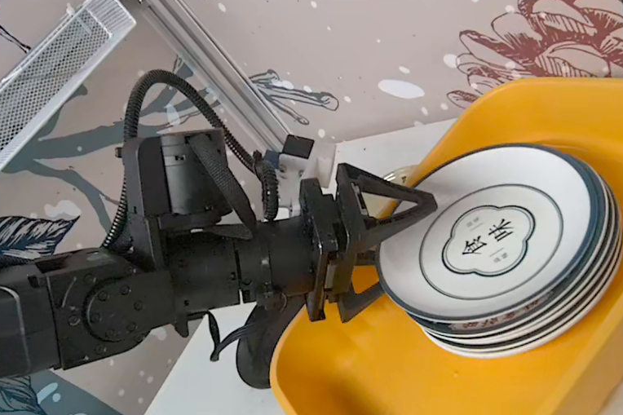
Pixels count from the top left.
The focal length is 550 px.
**To tow the white plate at (498, 247) toward the nearer side edge of the picture, do you pull it right?**
yes

**If the image centre were the origin and the x-axis pointed left, would the white plate at (498, 247)'s x value be negative or positive?**
negative

